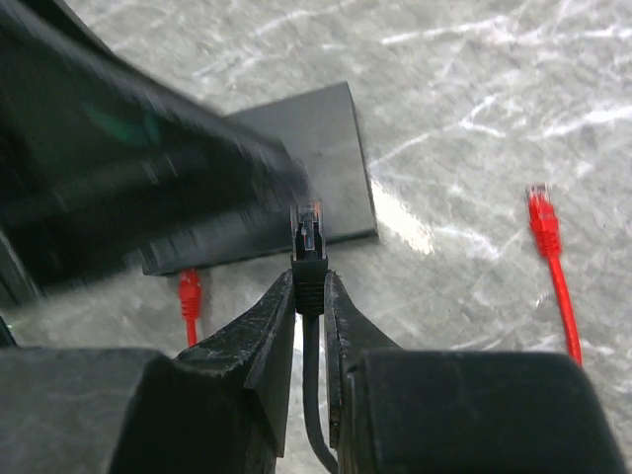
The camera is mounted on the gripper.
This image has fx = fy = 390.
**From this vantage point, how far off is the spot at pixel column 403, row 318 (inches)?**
9.5in.

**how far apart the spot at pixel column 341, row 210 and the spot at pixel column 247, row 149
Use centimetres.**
12.1cm.

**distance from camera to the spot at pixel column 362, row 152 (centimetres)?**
24.7cm.

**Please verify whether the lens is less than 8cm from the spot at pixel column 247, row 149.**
Nope.

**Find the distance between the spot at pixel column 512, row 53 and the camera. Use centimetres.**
25.3cm.

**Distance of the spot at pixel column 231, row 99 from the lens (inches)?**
11.7in.

